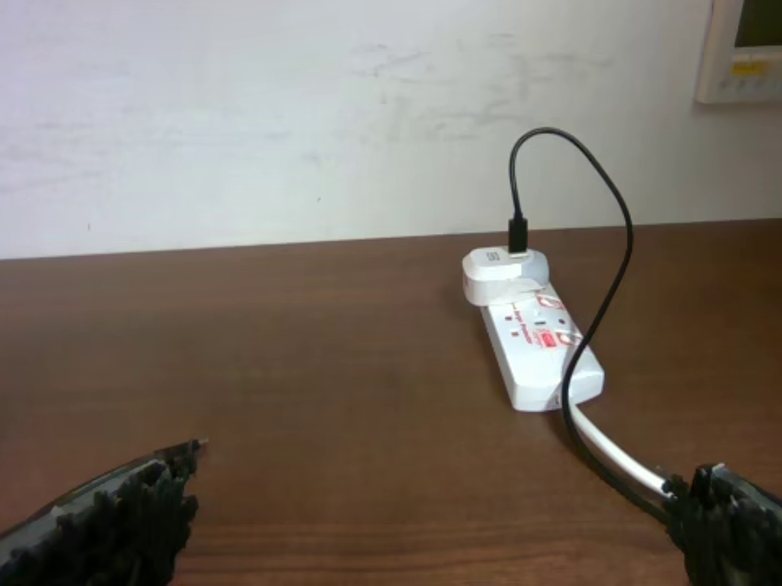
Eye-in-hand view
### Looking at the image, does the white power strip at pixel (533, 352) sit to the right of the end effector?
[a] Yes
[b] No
[a] Yes

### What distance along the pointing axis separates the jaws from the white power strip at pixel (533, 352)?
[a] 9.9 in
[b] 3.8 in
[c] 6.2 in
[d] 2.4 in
[a] 9.9 in

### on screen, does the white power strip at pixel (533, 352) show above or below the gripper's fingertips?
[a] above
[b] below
[a] above

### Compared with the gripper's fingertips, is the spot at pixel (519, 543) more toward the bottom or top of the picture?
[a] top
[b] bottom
[b] bottom

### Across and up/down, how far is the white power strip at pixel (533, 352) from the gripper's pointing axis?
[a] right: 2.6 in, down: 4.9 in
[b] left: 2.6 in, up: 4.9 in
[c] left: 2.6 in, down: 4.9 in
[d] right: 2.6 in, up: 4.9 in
[a] right: 2.6 in, down: 4.9 in

